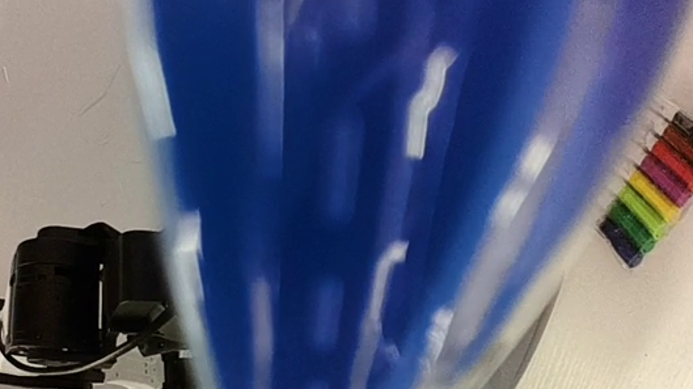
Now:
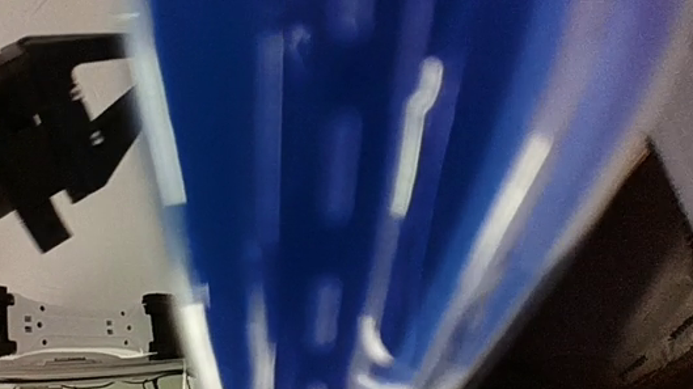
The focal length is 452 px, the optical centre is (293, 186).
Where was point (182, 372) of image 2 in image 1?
out of view
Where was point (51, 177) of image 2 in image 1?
moved
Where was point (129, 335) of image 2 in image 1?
[136, 370]
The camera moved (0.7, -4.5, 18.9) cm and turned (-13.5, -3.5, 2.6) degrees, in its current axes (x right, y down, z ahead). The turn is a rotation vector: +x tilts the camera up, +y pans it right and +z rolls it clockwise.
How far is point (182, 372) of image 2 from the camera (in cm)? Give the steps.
In image 1: out of view, so can't triangulate
Depth by eye ≈ 86.1 cm
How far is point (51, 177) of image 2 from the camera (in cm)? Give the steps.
In image 1: it moved, so can't triangulate
Depth by eye ≈ 15.4 cm
